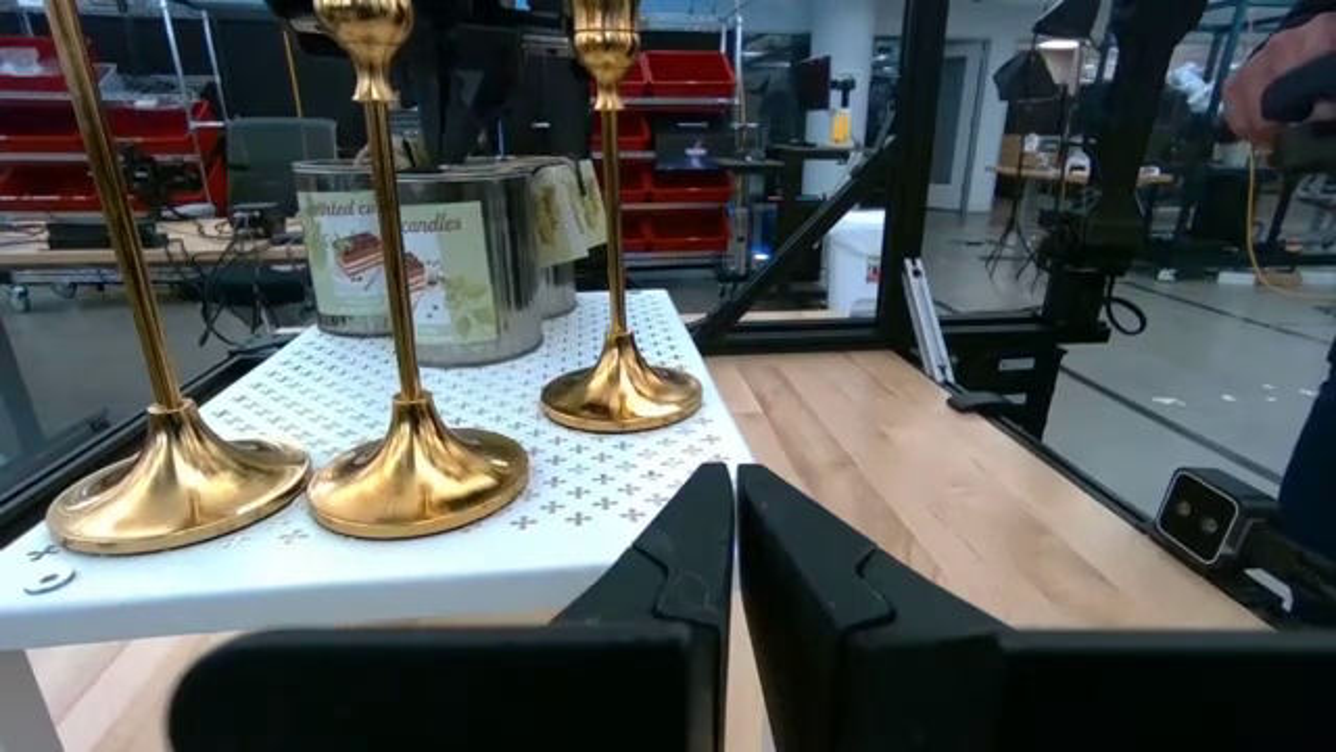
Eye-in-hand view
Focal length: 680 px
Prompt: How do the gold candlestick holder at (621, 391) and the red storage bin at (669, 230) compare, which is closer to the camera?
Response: the gold candlestick holder

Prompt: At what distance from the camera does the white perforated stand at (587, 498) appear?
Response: 8.3 in

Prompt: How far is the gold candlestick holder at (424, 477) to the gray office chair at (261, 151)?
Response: 124.2 in

